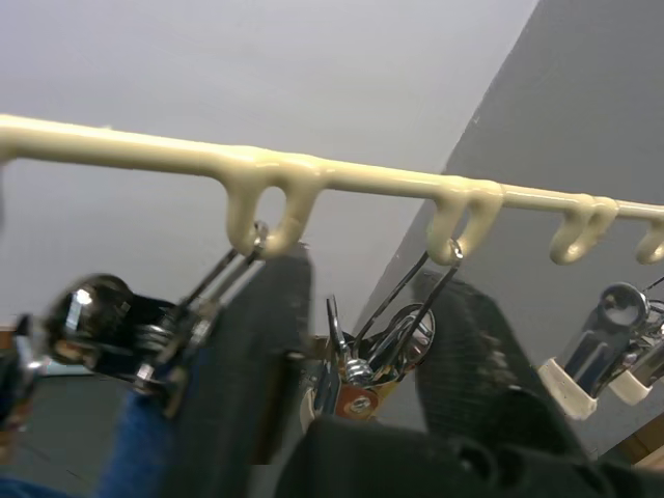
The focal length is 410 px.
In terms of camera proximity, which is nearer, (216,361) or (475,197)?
(216,361)

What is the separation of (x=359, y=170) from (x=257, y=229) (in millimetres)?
27

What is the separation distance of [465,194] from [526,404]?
5.7 centimetres

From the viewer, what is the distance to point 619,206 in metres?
0.138

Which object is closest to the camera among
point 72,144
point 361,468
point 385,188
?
point 361,468

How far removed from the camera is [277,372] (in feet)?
0.208

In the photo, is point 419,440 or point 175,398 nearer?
point 419,440

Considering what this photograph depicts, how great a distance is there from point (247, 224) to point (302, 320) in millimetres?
25

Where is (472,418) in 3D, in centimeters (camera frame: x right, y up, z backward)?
(2.3, -2.8, -6.6)

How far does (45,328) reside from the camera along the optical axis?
0.083m

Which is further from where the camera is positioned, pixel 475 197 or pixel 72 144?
pixel 475 197

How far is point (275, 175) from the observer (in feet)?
0.267

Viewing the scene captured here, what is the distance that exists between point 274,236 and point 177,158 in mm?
27

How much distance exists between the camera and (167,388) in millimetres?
75

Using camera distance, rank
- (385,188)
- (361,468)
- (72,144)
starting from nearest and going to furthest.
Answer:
(361,468), (72,144), (385,188)

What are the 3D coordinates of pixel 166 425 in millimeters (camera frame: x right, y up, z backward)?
(-40, -42, -97)

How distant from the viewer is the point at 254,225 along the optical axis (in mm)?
89

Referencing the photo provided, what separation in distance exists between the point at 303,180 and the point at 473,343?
0.046 meters

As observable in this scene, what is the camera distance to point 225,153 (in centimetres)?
7.7

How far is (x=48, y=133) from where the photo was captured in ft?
0.207

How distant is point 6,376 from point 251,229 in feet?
0.190

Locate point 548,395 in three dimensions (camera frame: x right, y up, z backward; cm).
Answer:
(3.3, -2.3, -6.3)

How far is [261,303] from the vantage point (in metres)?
0.076
